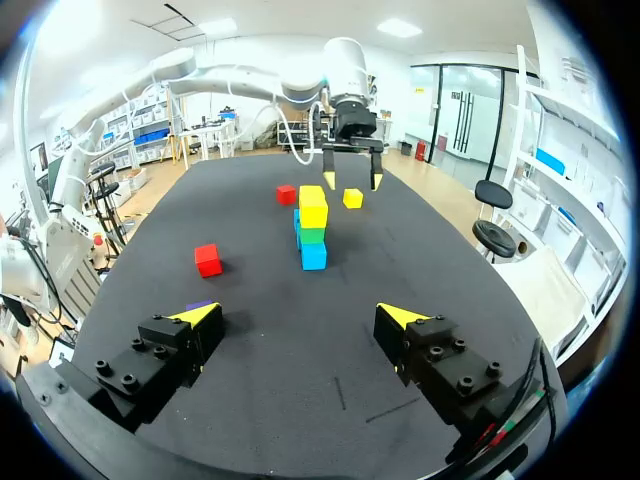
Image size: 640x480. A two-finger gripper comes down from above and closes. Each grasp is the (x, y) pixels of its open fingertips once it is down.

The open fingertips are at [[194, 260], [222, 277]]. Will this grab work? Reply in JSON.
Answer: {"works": true}

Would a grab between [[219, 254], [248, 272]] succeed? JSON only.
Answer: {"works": false, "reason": "slips"}

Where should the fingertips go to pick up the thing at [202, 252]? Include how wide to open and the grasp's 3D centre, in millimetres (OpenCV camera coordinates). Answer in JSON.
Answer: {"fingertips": [[192, 269], [228, 261]], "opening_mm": 53, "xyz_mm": [-131, 46, 267]}

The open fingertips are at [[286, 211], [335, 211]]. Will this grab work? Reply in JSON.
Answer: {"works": true}

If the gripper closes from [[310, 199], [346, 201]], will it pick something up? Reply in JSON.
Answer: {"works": false, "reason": "misses"}

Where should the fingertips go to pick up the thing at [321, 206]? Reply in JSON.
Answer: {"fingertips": [[291, 219], [331, 218]]}

